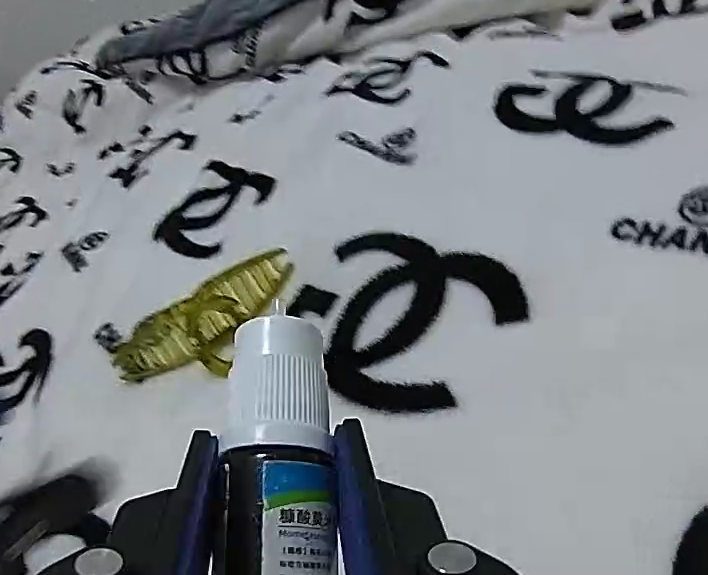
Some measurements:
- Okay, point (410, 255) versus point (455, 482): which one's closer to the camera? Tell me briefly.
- Point (455, 482) is nearer the lens.
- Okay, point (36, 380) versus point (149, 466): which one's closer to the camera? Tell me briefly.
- Point (149, 466) is nearer the lens.
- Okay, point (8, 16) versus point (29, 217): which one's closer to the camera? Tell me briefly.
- Point (29, 217) is nearer the lens.
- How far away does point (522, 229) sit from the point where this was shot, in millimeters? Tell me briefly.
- 257 mm or so.
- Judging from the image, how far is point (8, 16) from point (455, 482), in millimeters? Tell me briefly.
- 2060 mm
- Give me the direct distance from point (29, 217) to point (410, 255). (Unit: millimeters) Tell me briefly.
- My estimate is 550 mm.
